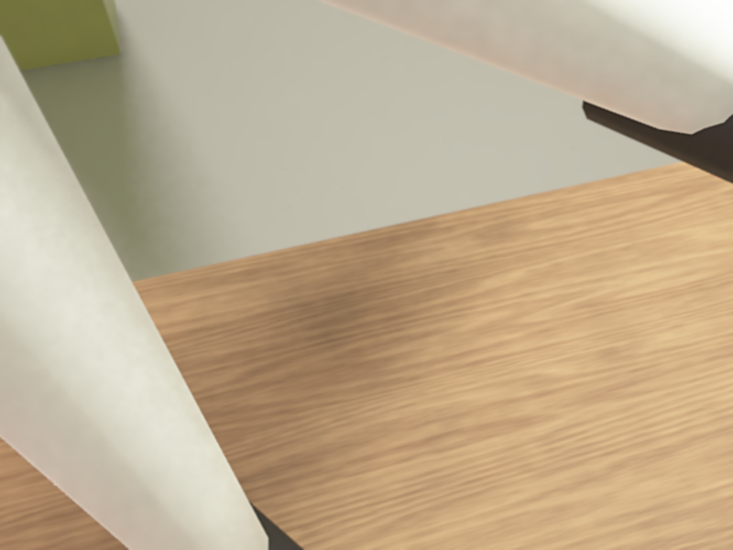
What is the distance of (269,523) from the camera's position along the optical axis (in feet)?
1.182

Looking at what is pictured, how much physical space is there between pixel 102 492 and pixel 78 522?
12.63 inches

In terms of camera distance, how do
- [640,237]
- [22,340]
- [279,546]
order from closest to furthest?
[22,340] < [279,546] < [640,237]

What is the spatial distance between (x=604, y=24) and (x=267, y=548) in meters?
0.285

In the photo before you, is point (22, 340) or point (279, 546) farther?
point (279, 546)

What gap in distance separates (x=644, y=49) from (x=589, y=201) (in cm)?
51.3

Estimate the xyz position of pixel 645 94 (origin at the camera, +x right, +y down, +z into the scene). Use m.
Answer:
(0.073, -0.047, 0.182)

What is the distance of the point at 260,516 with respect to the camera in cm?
36.2

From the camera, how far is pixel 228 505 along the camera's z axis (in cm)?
26.3

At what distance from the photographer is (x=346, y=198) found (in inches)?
65.34

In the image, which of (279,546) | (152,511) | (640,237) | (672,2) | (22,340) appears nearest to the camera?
(22,340)

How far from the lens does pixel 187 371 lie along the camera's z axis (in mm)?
545

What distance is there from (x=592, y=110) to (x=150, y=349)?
0.166 metres

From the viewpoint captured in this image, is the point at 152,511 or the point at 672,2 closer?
the point at 672,2

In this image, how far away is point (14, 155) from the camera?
0.382ft

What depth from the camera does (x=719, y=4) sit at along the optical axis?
0.563 ft

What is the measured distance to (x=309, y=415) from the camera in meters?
0.520

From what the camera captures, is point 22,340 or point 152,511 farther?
point 152,511

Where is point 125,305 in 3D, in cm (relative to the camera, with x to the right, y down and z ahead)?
(-5.6, 0.7, 16.2)

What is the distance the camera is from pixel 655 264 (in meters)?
0.605

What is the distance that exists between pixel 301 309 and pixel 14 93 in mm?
468

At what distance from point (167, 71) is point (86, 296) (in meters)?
1.996

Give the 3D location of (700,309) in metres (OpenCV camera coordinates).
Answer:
(0.278, 0.029, 0.575)
